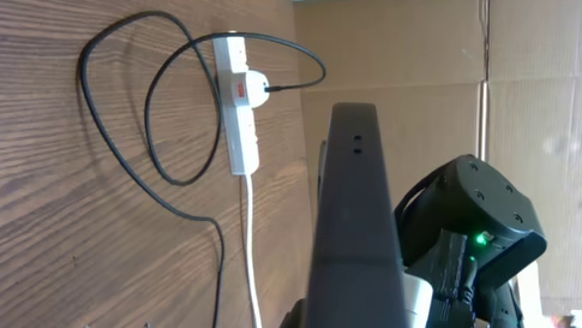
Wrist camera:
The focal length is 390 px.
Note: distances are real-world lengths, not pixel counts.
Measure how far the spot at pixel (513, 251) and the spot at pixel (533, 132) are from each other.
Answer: Roughly 802 mm.
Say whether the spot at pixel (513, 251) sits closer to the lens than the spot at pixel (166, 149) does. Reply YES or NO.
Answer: YES.
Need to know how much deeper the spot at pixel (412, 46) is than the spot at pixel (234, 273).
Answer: Roughly 312 mm.
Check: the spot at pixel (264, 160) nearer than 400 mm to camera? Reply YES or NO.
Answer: NO.
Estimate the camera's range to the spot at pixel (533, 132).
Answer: Roughly 866 mm.
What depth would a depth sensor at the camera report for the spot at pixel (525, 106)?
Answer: Roughly 860 mm.
